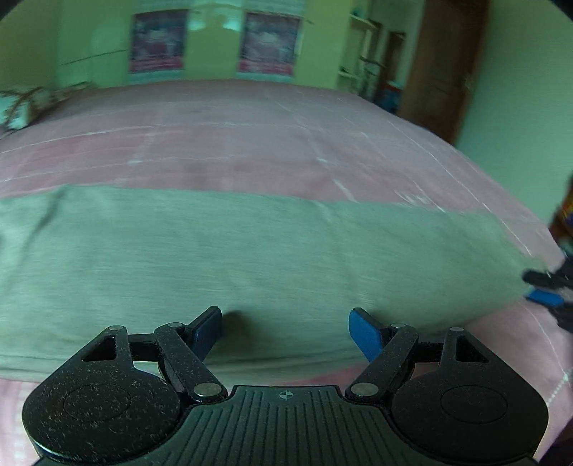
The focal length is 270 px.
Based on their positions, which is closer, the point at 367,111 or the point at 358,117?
the point at 358,117

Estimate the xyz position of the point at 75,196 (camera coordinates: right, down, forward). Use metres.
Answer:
(-0.231, -0.057, 0.223)

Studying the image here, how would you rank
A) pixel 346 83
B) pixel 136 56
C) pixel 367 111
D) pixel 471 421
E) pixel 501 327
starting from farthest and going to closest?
pixel 346 83, pixel 136 56, pixel 367 111, pixel 501 327, pixel 471 421

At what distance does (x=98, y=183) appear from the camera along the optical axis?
26.4 cm

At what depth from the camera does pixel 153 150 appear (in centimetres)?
34.7

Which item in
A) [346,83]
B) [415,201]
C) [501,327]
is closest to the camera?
[501,327]

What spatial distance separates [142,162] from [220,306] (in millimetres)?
270

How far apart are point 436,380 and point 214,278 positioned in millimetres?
146

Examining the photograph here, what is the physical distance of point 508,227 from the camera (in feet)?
1.060

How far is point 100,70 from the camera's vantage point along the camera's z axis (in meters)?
1.167

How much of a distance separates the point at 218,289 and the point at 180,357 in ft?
0.303

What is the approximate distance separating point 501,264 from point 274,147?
355 mm

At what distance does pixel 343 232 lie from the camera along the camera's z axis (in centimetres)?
23.4

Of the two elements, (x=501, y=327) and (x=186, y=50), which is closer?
(x=501, y=327)

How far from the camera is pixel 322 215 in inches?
9.94

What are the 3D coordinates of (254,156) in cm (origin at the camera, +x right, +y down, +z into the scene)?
(-4.6, -12.7, 35.7)

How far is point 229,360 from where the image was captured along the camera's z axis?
131 mm

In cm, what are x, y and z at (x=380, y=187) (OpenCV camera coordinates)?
(12.5, -8.2, 33.9)

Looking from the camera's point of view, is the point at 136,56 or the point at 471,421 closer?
the point at 471,421

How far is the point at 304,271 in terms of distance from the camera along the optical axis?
191mm

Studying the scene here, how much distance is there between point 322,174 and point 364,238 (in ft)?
0.468

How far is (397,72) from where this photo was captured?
4.104 metres

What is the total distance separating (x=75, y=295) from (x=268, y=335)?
13.6 centimetres
